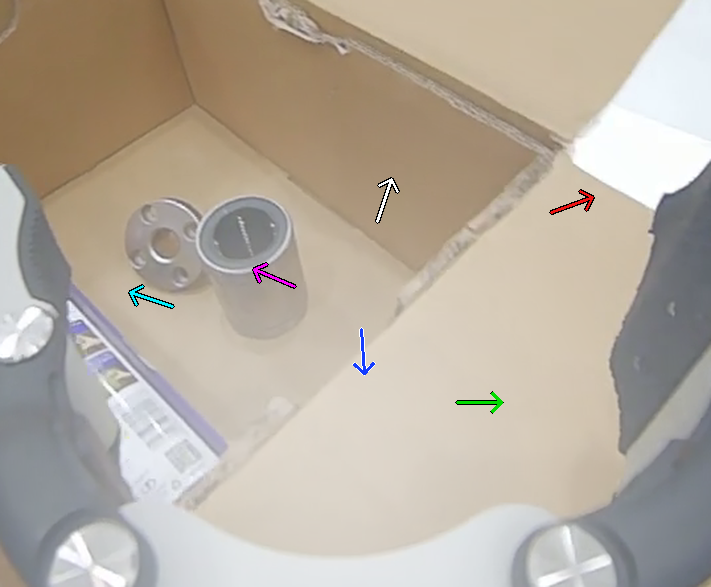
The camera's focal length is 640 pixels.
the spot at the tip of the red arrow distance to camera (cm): 23
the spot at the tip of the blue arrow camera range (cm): 20
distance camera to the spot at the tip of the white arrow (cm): 35
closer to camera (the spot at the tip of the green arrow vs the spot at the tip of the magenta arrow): spot at the tip of the green arrow
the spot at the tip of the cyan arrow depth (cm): 40
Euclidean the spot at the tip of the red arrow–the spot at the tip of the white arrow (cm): 14
